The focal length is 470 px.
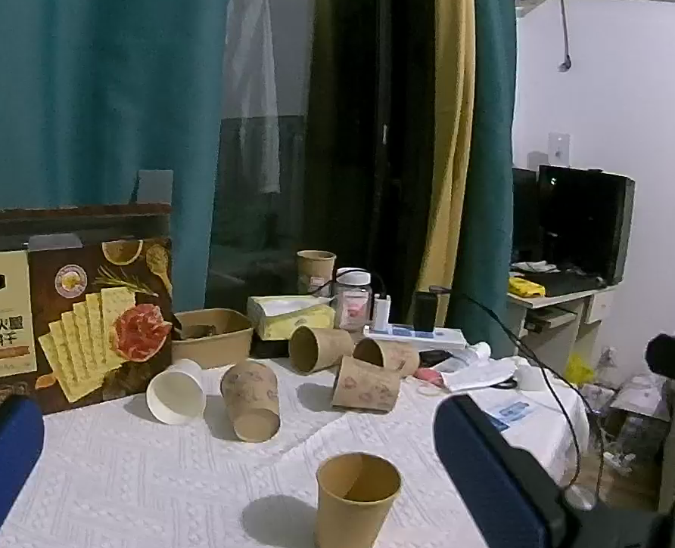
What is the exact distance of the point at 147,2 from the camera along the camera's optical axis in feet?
1.82

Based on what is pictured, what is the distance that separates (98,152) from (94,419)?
388 mm

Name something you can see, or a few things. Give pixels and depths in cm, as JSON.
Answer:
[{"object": "plain brown paper cup", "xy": [356, 504], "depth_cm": 32.7}]

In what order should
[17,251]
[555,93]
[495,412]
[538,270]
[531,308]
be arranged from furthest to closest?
[555,93] → [538,270] → [531,308] → [495,412] → [17,251]

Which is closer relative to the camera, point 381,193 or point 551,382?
point 551,382

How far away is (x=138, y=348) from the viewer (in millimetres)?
578

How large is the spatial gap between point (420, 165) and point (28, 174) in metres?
1.06

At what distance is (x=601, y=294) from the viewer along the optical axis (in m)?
1.74

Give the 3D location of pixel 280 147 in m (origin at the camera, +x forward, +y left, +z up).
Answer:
(1.580, 0.191, 0.441)

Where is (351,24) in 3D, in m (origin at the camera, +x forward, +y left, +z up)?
(1.374, -0.079, 0.809)

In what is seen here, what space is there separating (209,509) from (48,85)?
57.9 cm

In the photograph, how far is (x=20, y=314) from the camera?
44.2cm

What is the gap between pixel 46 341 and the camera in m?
0.47

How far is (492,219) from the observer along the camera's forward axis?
1286 mm

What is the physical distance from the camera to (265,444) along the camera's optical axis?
0.52 metres

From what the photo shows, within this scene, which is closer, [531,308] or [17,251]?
[17,251]

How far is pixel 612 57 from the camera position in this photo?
6.118ft

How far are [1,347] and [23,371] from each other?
0.143 ft
